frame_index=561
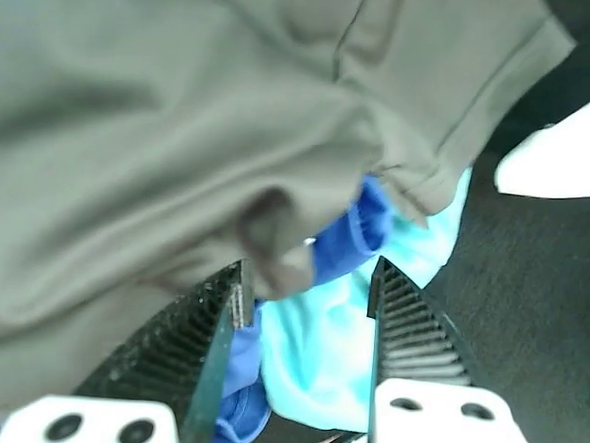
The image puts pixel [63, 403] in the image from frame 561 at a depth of 7.8 cm.
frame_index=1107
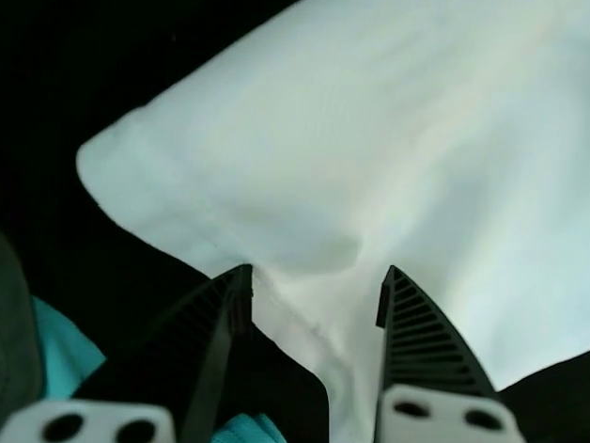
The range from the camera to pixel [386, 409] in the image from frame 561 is 7.9 cm.
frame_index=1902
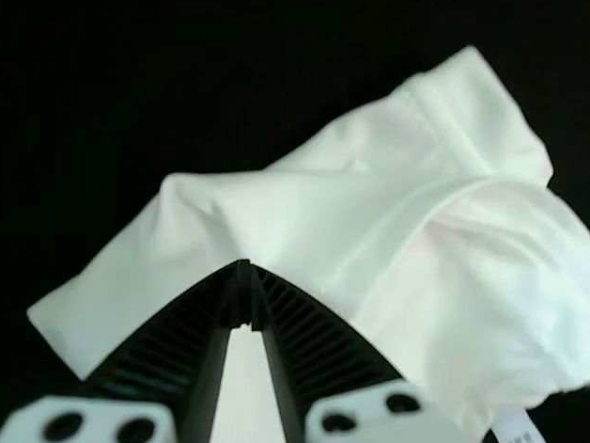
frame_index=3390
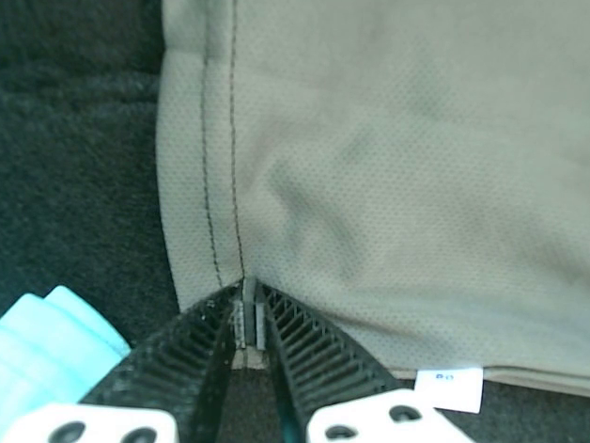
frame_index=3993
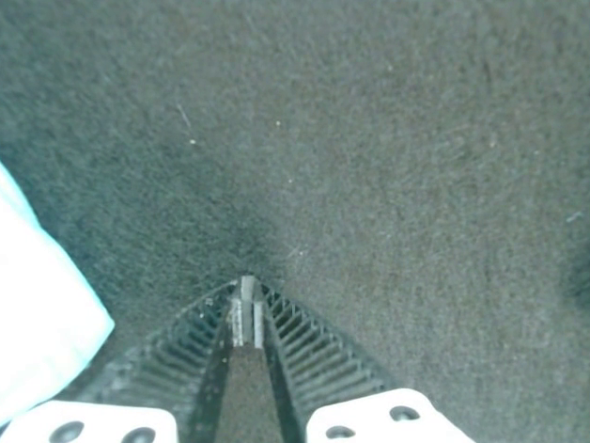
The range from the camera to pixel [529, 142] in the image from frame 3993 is 14.6 cm.
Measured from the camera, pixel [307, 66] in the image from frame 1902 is 15.3 cm away.
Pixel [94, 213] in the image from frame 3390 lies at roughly 13.5 cm from the camera.
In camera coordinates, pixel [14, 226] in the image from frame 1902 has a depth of 16.1 cm.
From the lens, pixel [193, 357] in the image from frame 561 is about 9.7 cm away.
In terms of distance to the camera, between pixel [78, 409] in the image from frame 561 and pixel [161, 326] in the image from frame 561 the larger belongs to pixel [161, 326] in the image from frame 561.
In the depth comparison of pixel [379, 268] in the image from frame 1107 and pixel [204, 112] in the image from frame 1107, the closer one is pixel [204, 112] in the image from frame 1107.
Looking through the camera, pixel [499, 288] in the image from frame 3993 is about 15.6 cm away.
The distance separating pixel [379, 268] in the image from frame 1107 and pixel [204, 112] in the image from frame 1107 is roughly 8.6 cm.
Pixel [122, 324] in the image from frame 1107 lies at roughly 17.2 cm from the camera.
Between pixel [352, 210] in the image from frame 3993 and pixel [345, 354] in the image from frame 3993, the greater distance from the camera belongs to pixel [352, 210] in the image from frame 3993.
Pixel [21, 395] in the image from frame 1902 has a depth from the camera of 16.2 cm.
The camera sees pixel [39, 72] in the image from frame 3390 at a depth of 13.4 cm.
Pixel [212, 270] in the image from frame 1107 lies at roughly 15.6 cm from the camera.
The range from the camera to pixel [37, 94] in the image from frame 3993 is 14.9 cm.
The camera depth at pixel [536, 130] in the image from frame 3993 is 14.5 cm.
